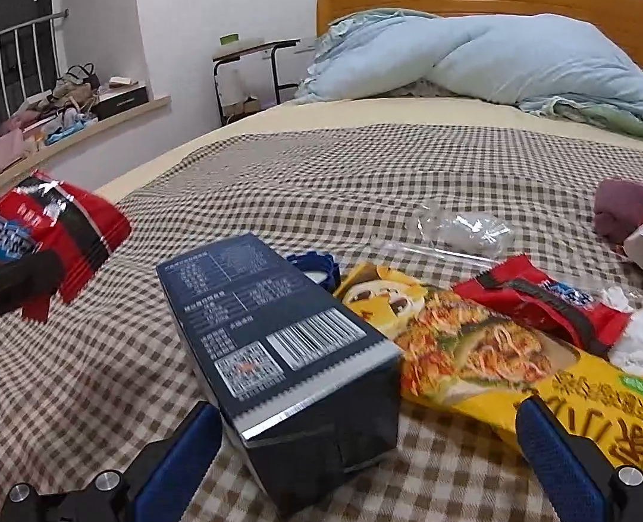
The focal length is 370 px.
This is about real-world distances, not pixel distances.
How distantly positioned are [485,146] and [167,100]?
162.3 cm

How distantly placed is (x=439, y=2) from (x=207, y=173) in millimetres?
1494

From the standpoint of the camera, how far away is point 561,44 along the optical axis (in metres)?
0.698

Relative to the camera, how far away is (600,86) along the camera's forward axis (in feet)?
2.041

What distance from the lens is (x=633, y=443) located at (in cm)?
8.7

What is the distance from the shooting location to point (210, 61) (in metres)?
1.704

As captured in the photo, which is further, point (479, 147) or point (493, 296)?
point (479, 147)

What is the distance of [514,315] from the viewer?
0.174 metres

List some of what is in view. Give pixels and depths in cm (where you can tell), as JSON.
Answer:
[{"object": "crumpled clear wrapper", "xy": [462, 226]}, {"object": "pale blue duvet", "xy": [492, 57], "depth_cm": 85.6}, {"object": "yellow noodle packet", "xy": [521, 373], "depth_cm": 13.2}, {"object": "dark blue carton", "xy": [284, 355], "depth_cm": 11.5}]

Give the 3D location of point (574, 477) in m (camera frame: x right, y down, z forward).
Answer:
(0.057, 0.049, 0.058)

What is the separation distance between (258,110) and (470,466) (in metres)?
1.983

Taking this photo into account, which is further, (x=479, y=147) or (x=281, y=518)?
(x=479, y=147)

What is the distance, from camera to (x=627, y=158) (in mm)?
429

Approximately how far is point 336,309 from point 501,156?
1.425 feet

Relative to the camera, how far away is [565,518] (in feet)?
0.184

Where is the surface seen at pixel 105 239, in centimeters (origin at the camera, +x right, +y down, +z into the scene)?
(-10.7, -1.3, 15.9)

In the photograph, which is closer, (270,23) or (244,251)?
(244,251)

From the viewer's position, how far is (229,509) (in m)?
0.122
